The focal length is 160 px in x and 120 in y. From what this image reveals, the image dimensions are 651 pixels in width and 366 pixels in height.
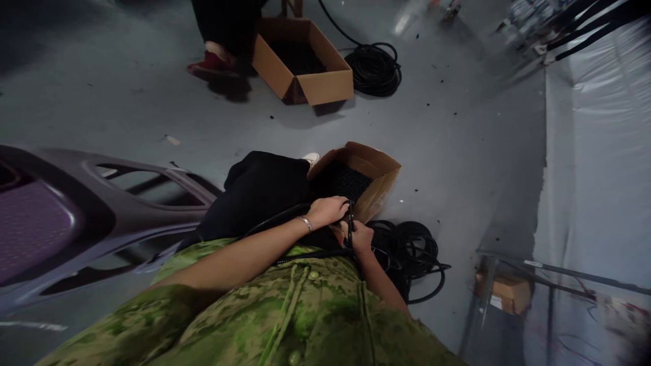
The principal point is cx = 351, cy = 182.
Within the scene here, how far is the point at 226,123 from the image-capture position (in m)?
0.780

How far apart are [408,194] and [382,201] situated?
566 millimetres

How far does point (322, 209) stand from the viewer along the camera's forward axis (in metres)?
0.370

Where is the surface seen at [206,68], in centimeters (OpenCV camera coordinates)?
(-56.0, -58.4, 62.3)

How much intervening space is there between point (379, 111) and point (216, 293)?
1.322 metres

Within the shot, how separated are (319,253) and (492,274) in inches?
55.09

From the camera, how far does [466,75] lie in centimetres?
165.4

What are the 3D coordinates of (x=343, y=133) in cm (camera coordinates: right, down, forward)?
(-5.4, -41.6, 102.4)

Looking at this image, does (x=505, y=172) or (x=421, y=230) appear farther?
(x=505, y=172)

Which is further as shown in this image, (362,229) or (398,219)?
(398,219)

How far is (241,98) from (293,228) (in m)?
0.959

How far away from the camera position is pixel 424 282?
35.98 inches

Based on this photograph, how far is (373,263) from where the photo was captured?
38.9 centimetres

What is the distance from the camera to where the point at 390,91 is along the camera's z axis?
3.909ft

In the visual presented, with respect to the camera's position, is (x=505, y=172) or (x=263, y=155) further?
(x=505, y=172)

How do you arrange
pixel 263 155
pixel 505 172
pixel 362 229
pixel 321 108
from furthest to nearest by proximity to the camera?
pixel 505 172 > pixel 321 108 > pixel 362 229 > pixel 263 155

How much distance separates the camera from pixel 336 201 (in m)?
0.397

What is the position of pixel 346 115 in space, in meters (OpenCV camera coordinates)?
(-0.039, -0.579, 1.047)

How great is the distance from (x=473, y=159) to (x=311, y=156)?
4.806 feet

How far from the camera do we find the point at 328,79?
0.801m

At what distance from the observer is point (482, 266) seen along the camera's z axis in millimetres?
1195

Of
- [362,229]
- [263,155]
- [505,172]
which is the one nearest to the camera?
[263,155]

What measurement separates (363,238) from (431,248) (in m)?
0.842
